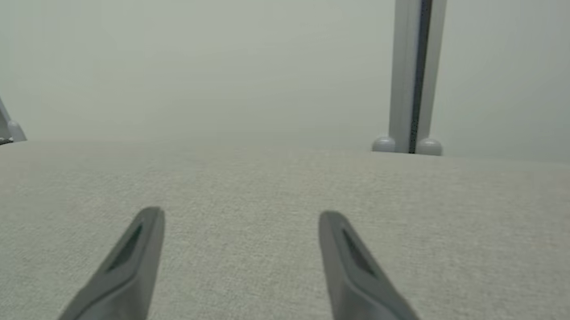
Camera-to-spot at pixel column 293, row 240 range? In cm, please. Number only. 29.3
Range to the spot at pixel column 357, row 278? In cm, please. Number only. 8.3
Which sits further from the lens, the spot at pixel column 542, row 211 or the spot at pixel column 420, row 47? spot at pixel column 420, row 47
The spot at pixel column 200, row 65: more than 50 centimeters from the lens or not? Yep
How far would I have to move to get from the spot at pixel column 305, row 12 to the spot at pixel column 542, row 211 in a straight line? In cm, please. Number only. 46.4
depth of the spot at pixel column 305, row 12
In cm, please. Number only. 64.8
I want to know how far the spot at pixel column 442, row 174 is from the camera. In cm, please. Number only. 37.3
